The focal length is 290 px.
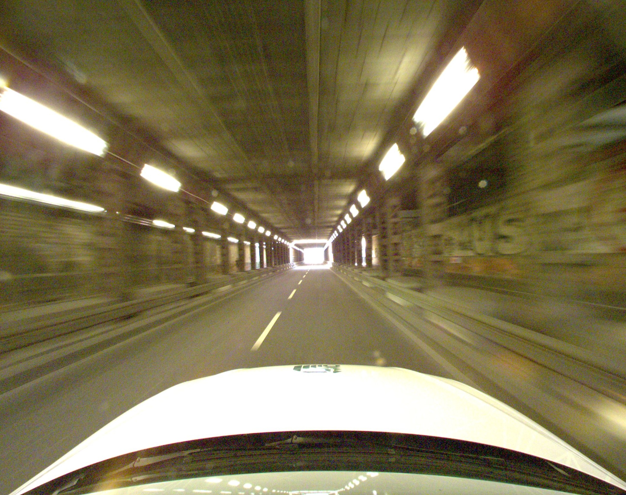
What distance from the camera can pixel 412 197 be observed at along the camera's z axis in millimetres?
16195

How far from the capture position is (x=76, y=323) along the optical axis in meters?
5.26

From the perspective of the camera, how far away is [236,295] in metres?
12.9

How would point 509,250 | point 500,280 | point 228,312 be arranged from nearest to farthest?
1. point 228,312
2. point 500,280
3. point 509,250

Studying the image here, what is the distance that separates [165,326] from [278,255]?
100ft

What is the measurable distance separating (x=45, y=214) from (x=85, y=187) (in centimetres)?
258

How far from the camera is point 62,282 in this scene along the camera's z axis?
12226 millimetres

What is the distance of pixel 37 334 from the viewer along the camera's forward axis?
450 cm

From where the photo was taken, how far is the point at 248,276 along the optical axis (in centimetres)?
1840

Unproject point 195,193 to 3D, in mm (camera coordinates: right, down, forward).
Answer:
(-4739, -2149, 11648)

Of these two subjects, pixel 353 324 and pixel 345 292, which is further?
pixel 345 292

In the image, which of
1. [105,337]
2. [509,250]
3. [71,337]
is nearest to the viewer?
[71,337]

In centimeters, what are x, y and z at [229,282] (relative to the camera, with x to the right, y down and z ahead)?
(-419, 173, 1443)

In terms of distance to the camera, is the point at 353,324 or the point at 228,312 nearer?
the point at 353,324

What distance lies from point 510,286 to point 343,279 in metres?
10.7

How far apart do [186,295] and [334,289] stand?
6.90 m

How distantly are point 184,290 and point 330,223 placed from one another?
19.2 meters

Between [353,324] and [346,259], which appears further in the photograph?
[346,259]

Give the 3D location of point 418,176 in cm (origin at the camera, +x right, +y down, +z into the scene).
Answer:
(260, -172, 710)

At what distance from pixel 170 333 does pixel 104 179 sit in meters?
3.93

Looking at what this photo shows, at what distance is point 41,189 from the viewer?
10.9 meters

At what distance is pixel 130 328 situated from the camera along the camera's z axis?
6385 mm

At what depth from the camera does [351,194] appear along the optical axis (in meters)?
15.0
